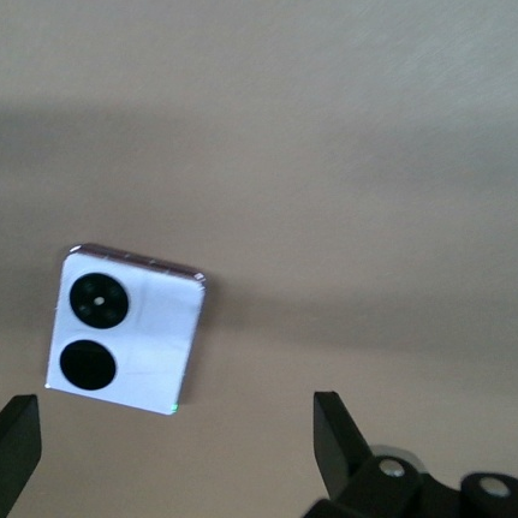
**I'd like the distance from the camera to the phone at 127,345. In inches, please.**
The depth is 9.6in.

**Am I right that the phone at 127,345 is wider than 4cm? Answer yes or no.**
yes

